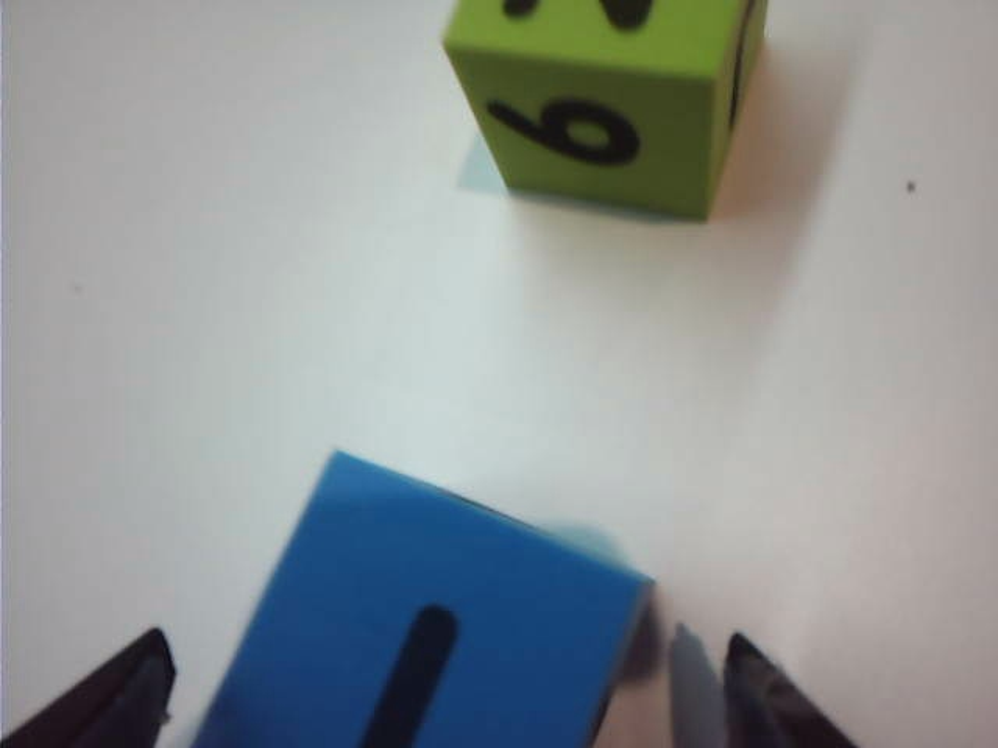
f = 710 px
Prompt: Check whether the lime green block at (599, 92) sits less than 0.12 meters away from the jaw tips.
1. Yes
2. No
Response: 1

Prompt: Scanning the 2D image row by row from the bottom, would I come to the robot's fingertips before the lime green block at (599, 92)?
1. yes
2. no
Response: 1

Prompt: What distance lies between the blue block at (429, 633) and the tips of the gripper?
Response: 0.4 centimeters

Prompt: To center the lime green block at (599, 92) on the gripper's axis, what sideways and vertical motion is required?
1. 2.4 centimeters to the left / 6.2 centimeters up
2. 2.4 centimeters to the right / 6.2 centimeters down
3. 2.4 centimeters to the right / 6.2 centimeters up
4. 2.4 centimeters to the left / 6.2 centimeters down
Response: 3

